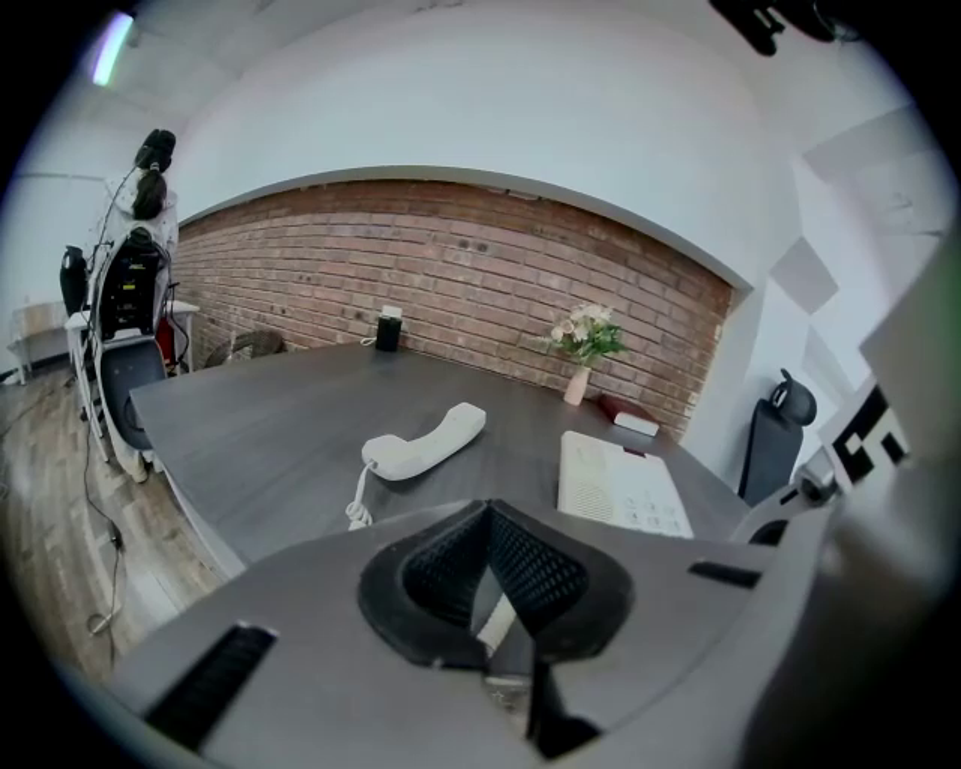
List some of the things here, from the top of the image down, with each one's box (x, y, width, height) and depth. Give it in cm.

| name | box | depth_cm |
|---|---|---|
| flower vase | [563, 366, 29, 40] | 71.7 |
| dark red book | [598, 394, 61, 43] | 62.1 |
| white telephone handset | [345, 403, 142, 127] | 19.8 |
| white telephone base | [557, 431, 137, 108] | 22.7 |

